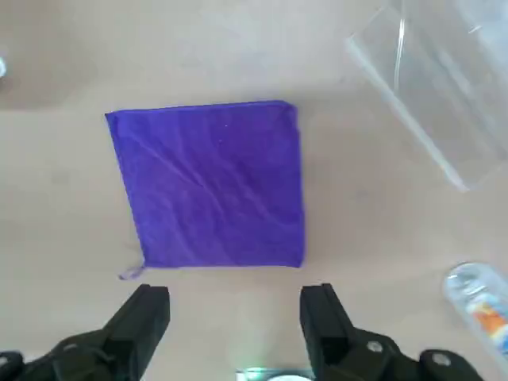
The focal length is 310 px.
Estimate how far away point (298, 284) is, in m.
0.58
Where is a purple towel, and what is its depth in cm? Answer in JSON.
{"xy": [212, 172], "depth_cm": 49.2}
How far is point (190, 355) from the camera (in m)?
0.66
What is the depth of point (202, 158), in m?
0.48
